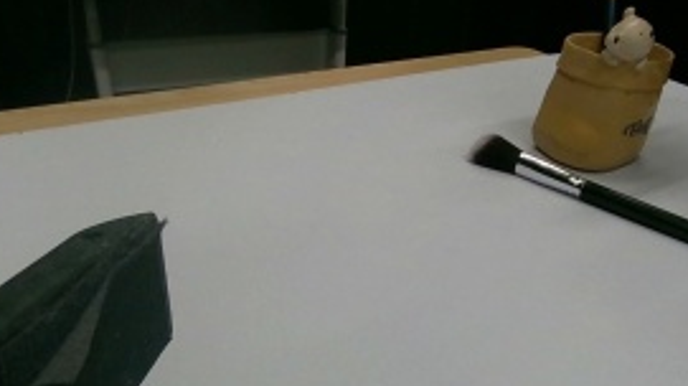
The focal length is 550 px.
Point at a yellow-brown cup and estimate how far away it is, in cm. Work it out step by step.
Position in the image: (600, 100)
Endpoints: (550, 83), (651, 117)
Span in the image = sqrt((651 - 550)^2 + (117 - 83)^2) = 107 px
Real span ≈ 7.0 cm
Depth = focal length * real span / span in the image = 550 * 7.0 / 107 = 36.0 cm
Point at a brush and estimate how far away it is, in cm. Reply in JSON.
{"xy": [496, 153], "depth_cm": 36.8}
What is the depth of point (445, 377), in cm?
21.8
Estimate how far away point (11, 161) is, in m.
0.335
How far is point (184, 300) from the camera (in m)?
0.243
